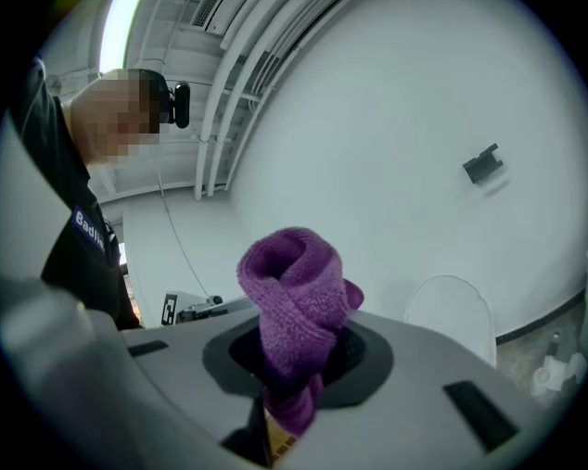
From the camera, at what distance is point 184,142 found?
1.229 metres

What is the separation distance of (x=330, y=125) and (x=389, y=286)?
1084 millimetres

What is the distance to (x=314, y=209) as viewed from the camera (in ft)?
3.280

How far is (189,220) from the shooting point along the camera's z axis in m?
1.619

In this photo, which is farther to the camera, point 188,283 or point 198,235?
point 198,235

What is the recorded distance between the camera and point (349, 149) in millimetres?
716

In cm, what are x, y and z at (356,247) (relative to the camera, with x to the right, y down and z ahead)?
(39.6, 7.7, 83.6)

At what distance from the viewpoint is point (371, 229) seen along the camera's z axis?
2.447 feet

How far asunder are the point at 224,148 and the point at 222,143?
0.507m

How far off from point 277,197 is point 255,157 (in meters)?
0.572

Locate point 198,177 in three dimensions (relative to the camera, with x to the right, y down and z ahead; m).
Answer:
(-1.188, -0.707, 1.461)

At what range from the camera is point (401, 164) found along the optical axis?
548 millimetres

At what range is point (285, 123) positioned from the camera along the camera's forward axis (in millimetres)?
988

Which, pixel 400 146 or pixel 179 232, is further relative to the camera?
pixel 179 232

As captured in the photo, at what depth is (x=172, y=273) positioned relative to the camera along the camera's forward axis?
4.149ft

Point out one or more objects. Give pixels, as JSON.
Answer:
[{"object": "cloth", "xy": [292, 296]}]

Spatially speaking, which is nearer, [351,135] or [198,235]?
[351,135]

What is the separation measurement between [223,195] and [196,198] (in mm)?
435
